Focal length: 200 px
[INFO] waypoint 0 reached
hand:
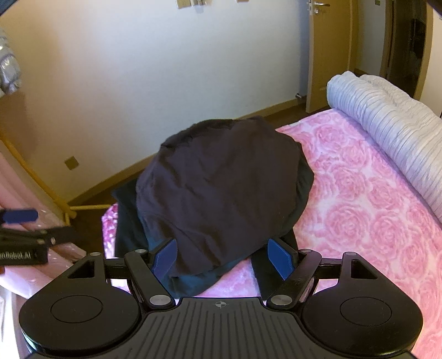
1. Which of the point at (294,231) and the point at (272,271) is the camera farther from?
The point at (294,231).
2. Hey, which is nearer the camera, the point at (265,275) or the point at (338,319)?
The point at (338,319).
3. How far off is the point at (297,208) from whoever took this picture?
14.6 inches.
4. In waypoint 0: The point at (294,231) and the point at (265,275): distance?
4.4 inches.
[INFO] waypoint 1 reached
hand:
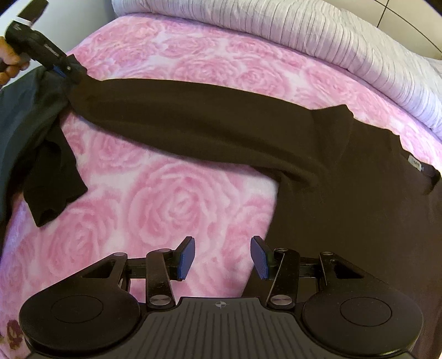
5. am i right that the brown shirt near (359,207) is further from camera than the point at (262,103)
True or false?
False.
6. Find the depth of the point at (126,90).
10.7 inches.
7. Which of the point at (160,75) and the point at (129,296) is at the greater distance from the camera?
The point at (160,75).
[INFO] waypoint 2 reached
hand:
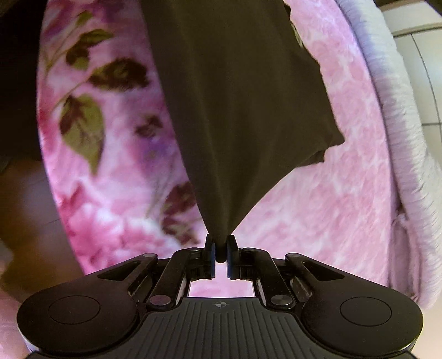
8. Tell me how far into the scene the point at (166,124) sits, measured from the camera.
6.7 inches.
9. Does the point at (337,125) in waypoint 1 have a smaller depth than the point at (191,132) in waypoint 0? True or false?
True.
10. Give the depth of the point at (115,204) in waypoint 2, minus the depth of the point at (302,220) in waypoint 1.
-1.6 inches.
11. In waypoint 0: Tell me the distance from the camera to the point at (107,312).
1.7 inches.
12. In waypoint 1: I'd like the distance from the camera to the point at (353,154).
9.0 inches.
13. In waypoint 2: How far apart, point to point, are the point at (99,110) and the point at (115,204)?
3.2 inches.
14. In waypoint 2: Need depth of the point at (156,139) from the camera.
6.7 inches.
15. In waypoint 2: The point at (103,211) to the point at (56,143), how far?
2.9 inches.
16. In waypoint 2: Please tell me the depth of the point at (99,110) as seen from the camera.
5.7 inches.
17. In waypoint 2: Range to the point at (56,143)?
5.1 inches.
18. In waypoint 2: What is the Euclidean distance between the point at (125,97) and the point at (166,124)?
1.8 inches.
